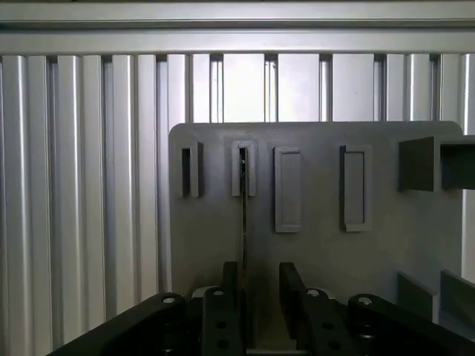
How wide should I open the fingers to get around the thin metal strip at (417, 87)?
1.8 centimeters
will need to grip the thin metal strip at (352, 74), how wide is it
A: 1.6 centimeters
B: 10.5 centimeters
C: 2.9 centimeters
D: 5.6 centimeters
C
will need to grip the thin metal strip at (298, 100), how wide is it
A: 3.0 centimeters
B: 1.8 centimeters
A
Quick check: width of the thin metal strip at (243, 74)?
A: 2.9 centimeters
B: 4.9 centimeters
A
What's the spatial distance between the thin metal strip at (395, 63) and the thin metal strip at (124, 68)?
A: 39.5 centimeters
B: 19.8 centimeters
B
